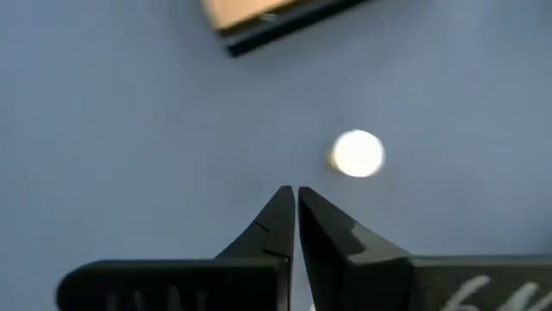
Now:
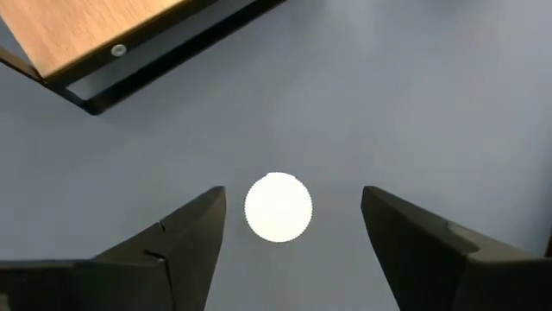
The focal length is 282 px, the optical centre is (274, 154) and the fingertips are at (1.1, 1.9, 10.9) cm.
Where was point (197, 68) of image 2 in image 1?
[318, 34]
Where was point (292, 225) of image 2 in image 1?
[364, 168]
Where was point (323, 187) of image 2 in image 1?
[394, 149]
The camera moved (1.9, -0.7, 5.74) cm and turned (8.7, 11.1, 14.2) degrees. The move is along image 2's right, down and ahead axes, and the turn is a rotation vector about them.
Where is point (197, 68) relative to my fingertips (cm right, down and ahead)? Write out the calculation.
Match in image 1: (318, 34)
Lens distortion: small
Corrected for the turn = (318, 34) rotated by (-8.7, -11.1, -14.2) degrees = (239, 82)
Shift in x = 239 - 197 = 42 px
Pixels from centre = 239 - 274 = -35 px
Depth = (focal length × move right - pixels from centre × move ahead) / shift = (282 × 1.9 - (-35) × 5.74) / 42 = (535.8 - (-200.9)) / 42 = 736.7 / 42 = 17.5 cm
Right of the camera = (x - centre x) × depth / focal length = (197 - 274) × 17.5 / 282 = -4.8 cm
Down from the camera = (y - centre y) × depth / focal length = (68 - 154) × 17.5 / 282 = -5.3 cm
Offset = (right, down, depth) - fingertips = (-4.8, -5.3, 17.5) - (1.1, 1.9, 10.9) = (-5.9, -7.2, 6.6) cm
Between the fingers? no
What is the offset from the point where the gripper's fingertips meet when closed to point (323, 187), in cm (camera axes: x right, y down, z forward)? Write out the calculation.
Match in image 1: (394, 149)
Lens distortion: small
Corrected for the turn = (394, 149) rotated by (-8.7, -11.1, -14.2) degrees = (335, 170)
Shift in y = 170 - 187 = -17 px
Pixels from centre = 170 - 154 = 16 px
Depth = (focal length × move down - pixels from centre × move ahead) / shift = (282 × (-0.7) - 16 × 5.74) / (-17) = (-197.4 - 91.84) / (-17) = -289.24 / (-17) = 17.0 cm
Right of the camera = (x - centre x) × depth / focal length = (323 - 274) × 17.0 / 282 = 3.0 cm
Down from the camera = (y - centre y) × depth / focal length = (187 - 154) × 17.0 / 282 = 2.0 cm
Offset = (right, down, depth) - fingertips = (3.0, 2.0, 17.0) - (1.1, 1.9, 10.9) = (1.9, 0.1, 6.1) cm
Between the fingers? no
